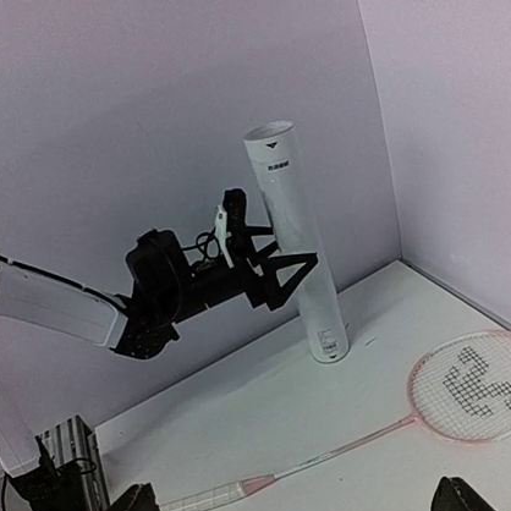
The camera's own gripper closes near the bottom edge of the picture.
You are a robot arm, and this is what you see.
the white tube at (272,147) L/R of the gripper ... Left
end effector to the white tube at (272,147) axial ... 445 millimeters
